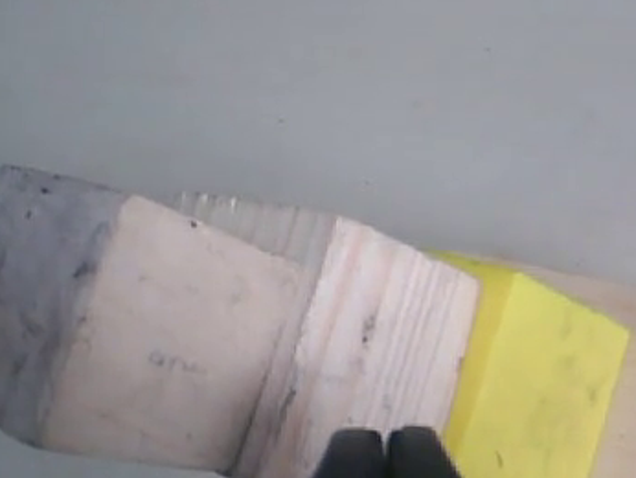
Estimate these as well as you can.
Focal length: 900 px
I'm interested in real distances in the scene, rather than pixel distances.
- What distance is there between point [335, 280] and point [510, 328]? Answer in a sentence.
- As the crow flies, point [335, 280] to point [510, 328] is 5 centimeters.
- What distance is there between point [206, 453] and point [173, 307]? Answer in a sentence.
- As the crow flies, point [206, 453] to point [173, 307] is 3 centimeters.
- What distance is there between point [350, 344] and point [589, 43]? Answer in a sentence.
- As the crow flies, point [350, 344] to point [589, 43] is 23 centimeters.
